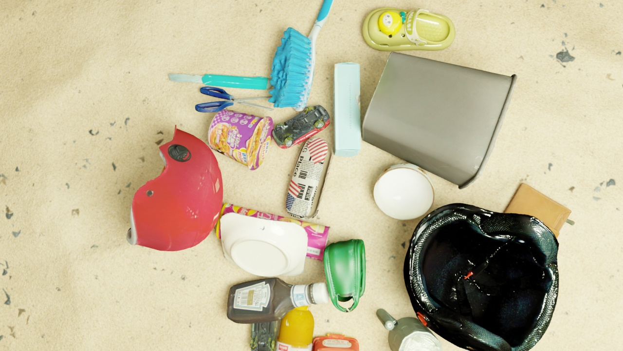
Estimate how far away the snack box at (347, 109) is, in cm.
88.5
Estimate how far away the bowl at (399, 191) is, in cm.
86.3
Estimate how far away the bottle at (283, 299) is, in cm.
83.0
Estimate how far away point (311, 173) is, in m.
0.83
